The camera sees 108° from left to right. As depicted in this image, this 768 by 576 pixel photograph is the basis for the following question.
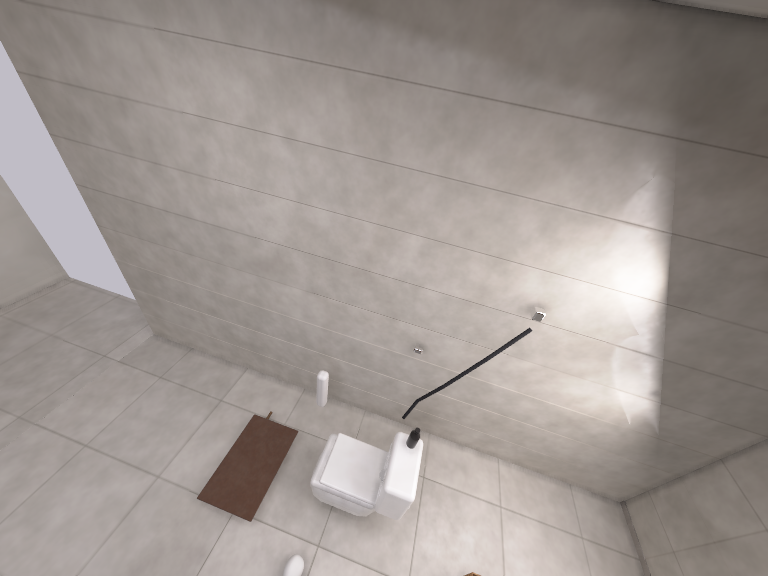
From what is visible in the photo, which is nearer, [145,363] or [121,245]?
[121,245]

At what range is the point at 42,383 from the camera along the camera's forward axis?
225.4 cm

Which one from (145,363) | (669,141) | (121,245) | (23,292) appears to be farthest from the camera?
(23,292)

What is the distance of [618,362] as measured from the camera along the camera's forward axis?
150.7 centimetres

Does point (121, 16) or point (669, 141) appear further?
point (121, 16)

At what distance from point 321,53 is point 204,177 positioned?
940mm

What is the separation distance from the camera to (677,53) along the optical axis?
0.835 meters

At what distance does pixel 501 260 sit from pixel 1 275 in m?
4.437

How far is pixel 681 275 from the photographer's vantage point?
1.179m

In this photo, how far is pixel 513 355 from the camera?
5.504ft

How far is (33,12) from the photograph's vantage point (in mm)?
1282

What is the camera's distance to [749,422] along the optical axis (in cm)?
150.0

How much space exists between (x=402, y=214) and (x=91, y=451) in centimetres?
270.7

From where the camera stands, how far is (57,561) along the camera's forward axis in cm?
155.1

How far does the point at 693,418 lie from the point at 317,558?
2381mm

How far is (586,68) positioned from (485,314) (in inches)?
42.95

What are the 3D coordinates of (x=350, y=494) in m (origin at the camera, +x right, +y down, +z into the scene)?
(-0.204, 1.259, 1.690)

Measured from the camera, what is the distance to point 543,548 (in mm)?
1944

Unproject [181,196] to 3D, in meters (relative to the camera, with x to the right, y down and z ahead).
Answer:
(-1.219, -0.551, 1.668)

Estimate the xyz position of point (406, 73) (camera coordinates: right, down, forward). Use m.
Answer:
(0.084, -0.804, 1.039)

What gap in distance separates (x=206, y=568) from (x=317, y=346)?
140.1cm

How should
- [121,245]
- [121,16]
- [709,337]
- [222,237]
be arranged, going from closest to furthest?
[121,16], [709,337], [222,237], [121,245]

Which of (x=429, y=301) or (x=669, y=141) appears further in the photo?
(x=429, y=301)
